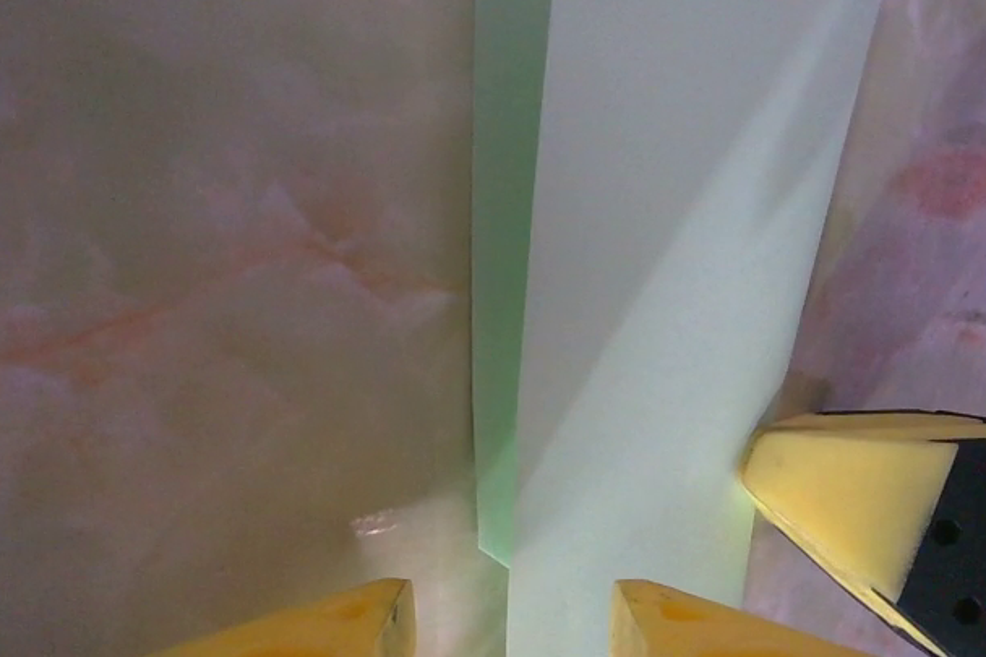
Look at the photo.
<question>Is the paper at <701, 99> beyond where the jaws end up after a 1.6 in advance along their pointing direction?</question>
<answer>Yes</answer>
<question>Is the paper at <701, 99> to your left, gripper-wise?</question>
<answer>No</answer>
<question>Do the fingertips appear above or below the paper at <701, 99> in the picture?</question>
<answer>Below</answer>
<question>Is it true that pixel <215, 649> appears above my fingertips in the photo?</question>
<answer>No</answer>
